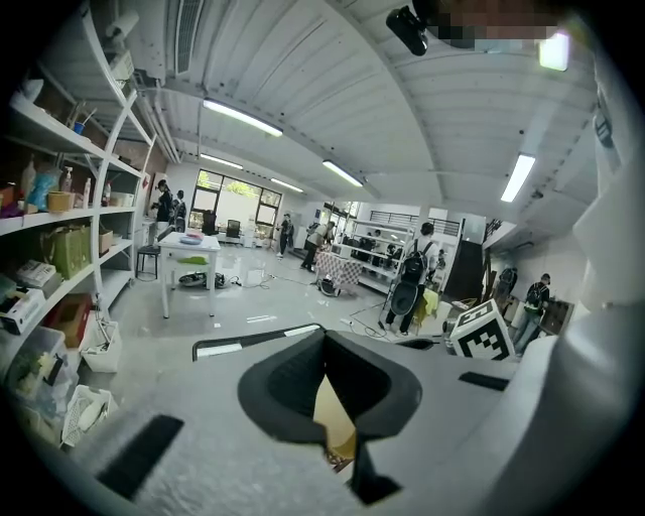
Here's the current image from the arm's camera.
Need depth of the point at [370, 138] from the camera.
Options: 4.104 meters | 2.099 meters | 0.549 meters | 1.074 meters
2.099 meters

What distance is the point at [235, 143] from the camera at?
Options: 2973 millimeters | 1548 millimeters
2973 millimeters

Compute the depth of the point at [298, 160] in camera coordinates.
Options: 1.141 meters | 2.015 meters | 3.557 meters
3.557 meters

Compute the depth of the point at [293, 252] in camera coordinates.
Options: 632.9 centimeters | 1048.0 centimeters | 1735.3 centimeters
632.9 centimeters

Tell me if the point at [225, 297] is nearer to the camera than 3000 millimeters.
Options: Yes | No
Yes

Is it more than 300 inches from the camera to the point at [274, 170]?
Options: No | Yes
No

